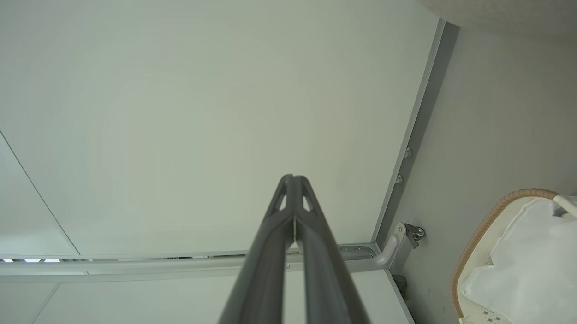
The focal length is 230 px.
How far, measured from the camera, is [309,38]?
0.541 m

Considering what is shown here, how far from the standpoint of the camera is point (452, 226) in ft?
1.999

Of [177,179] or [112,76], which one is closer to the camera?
[112,76]

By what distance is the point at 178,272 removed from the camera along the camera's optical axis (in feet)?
2.470

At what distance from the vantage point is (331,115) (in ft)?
2.110

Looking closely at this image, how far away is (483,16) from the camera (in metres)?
0.221

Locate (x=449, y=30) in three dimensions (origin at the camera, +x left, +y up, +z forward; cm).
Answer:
(-43.4, 35.4, 59.2)

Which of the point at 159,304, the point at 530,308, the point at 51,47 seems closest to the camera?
the point at 530,308

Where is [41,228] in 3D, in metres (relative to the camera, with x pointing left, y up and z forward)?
(0.812, -0.218, 0.690)

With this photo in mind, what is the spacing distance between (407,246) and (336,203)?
306mm

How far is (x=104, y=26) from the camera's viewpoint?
0.479 metres

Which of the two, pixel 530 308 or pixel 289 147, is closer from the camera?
pixel 530 308

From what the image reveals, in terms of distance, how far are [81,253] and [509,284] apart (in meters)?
1.251

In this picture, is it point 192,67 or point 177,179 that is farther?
point 177,179

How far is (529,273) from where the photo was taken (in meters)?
0.356

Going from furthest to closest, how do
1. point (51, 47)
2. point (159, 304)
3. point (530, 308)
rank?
point (159, 304), point (51, 47), point (530, 308)

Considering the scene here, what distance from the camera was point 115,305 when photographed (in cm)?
63.6

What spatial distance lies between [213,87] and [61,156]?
477 mm

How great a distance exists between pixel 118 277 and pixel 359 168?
34.20 inches

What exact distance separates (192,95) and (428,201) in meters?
0.759

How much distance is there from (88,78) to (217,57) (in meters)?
0.314

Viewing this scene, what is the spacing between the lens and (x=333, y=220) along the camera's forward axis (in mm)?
854

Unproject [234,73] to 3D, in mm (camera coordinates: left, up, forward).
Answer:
(136, 223, 567)
